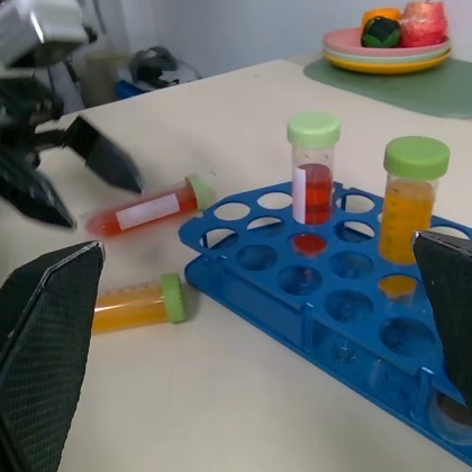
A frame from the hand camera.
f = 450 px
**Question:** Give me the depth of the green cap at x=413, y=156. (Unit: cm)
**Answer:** 23.9

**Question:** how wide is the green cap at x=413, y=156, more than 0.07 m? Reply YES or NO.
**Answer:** NO

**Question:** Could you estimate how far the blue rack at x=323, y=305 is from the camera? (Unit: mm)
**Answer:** 254

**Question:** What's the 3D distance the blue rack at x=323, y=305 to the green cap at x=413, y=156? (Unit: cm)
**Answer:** 9.6

